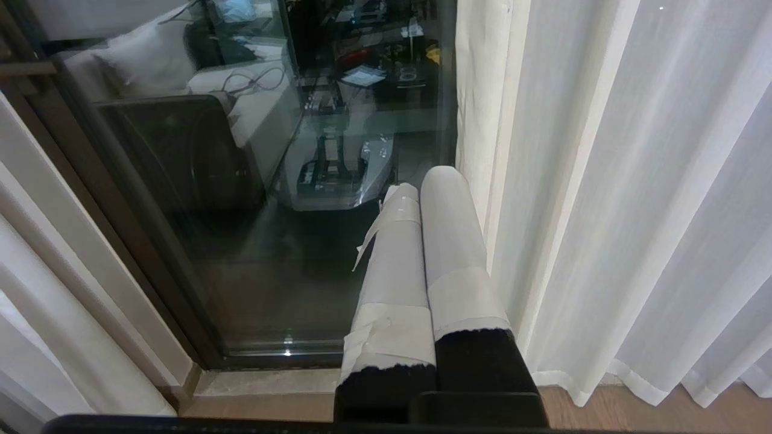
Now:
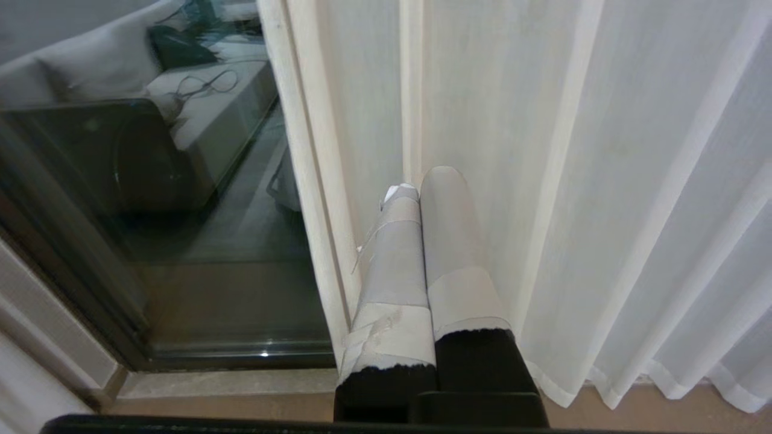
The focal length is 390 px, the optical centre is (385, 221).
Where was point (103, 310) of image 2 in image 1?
[189, 308]
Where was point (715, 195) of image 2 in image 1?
out of view
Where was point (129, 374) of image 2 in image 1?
[202, 372]
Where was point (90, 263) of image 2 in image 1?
[183, 260]
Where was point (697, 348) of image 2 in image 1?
out of view
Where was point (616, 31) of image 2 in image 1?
out of view
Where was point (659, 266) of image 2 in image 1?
out of view
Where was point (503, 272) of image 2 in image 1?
[622, 270]
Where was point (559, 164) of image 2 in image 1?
[720, 162]
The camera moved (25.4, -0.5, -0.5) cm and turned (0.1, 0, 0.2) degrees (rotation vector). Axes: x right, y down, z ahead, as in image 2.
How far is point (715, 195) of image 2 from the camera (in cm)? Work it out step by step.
In image 1: out of view, so can't triangulate
Depth ≈ 68.4 cm
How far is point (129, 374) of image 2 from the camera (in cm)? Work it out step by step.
In image 1: (202, 372)
Lens distortion: small
Corrected for the turn = (202, 372) rotated by (-0.1, 0, -0.2) degrees = (202, 373)
Disparity in x = 202 - 129 = 73 px
Pixels from centre = 202 - 385 = -183 px
Depth = (focal length * move right - pixels from centre * move ahead) / disparity = (390 * 25.4 - (-183) * (-0.5)) / 73 = (9906 - 91.5) / 73 = 9814.5 / 73 = 134.4 cm
